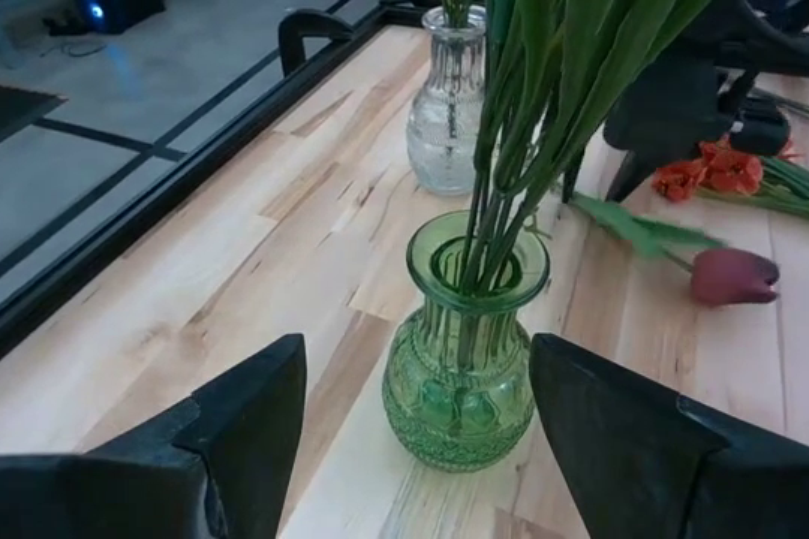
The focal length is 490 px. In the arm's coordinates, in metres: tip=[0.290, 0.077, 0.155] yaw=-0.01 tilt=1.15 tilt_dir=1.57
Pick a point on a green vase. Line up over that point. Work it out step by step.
Green vase: pixel (466, 360)
Spot straight below the gripper: below the image
Error right in the image ≈ 0.025 m
Error up in the image ≈ 0.051 m
Image right, in the arm's axes = (cos(yaw), sin(yaw)) = (cos(-0.01), sin(-0.01)) = (1.000, -0.010)
Image up, in the arm's axes = (-sin(yaw), cos(yaw)) = (0.010, 1.000)
Move = error right · image right + error up · image up = 0.025 · (1.000, -0.010) + 0.051 · (0.010, 1.000) = (0.026, 0.051) m
Target = tip + move = (0.290, 0.077) + (0.026, 0.051) = (0.316, 0.128) m
Length of the move = √(0.026² + 0.051²) = 0.057 m
Lined up to begin with (within 0.02 m)? 0.057 ≥ 0.02, so no
